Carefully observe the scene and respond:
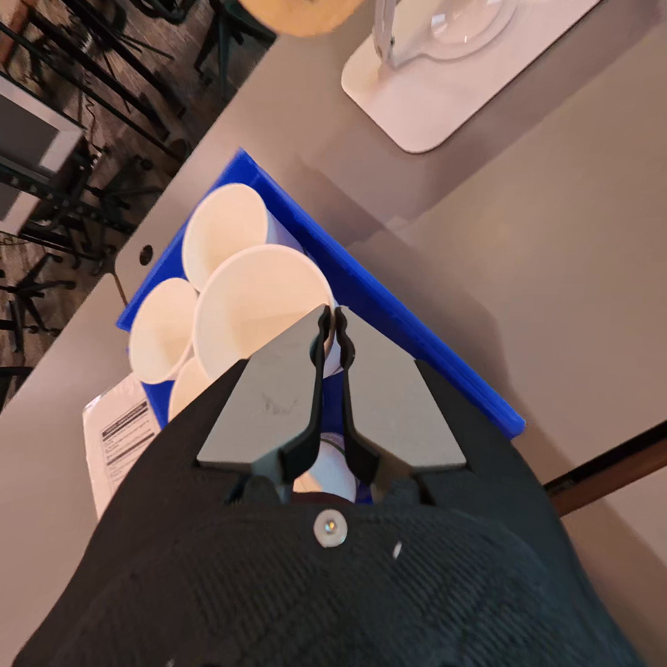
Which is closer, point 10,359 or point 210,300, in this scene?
point 210,300

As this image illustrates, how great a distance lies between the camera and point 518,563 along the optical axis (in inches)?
1.81

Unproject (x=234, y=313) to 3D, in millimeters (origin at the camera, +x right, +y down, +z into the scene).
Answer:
(-60, -12, 169)

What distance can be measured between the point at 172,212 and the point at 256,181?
27.0 centimetres

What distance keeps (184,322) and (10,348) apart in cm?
362.8

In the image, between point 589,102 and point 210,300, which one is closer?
point 210,300

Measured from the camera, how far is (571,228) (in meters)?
0.214

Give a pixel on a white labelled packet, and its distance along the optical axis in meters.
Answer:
(112, 433), 0.431 meters

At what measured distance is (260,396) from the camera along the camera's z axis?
0.081 m

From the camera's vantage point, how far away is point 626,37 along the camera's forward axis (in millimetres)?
214

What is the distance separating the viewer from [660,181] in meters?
0.195

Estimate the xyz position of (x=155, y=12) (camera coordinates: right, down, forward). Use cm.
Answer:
(-78.1, -140.8, 122.8)

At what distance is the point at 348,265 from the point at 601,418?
0.203m

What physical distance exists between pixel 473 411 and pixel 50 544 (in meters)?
0.722

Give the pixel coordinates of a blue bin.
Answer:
(361,285)

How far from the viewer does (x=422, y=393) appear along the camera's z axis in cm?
8.3

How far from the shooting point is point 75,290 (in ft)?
7.000

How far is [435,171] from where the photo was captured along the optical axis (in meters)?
0.266

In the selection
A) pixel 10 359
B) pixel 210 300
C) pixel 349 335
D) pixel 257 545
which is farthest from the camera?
pixel 10 359
